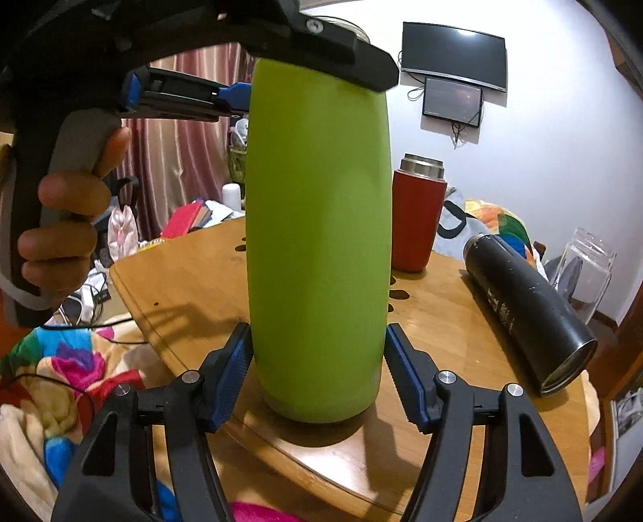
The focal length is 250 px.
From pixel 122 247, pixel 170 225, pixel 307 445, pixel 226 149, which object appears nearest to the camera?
pixel 307 445

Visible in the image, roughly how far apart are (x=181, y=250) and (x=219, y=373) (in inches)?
9.87

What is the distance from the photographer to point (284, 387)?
0.322 ft

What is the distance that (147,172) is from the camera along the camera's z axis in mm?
1355

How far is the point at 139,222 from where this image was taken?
1.47m

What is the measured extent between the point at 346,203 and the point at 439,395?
7.3 cm

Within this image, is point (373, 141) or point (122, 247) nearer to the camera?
point (373, 141)

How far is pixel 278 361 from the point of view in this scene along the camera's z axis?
0.10m

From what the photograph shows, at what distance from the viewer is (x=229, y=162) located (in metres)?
1.91

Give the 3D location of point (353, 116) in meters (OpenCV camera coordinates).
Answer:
(0.013, -0.052, 0.074)

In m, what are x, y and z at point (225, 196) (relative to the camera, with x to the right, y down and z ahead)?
(-0.402, -0.313, 1.031)

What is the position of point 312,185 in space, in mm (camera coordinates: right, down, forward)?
(-1, -26, 77)

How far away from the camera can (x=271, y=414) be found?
117mm

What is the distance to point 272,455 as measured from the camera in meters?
0.10

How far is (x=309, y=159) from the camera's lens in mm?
75

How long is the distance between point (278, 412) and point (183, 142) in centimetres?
193.5

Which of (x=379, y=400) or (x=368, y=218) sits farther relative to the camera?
(x=379, y=400)

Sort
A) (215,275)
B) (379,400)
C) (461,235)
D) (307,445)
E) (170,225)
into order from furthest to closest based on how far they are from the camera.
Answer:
(170,225), (461,235), (215,275), (379,400), (307,445)

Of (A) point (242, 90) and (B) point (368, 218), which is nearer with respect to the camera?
(B) point (368, 218)

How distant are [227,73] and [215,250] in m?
2.16

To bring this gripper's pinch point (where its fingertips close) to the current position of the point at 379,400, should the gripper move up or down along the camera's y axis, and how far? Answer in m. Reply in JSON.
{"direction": "down", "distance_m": 0.044}

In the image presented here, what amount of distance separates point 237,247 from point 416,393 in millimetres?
268

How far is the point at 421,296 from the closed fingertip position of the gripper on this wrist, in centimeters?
14.8

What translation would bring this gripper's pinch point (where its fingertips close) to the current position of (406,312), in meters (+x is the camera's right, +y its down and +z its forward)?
(0.080, 0.005, 0.079)

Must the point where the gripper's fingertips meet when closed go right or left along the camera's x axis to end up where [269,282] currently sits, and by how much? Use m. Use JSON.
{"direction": "left", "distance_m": 0.018}

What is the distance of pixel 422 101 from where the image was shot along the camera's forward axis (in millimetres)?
1345

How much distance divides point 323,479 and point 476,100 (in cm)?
185.4
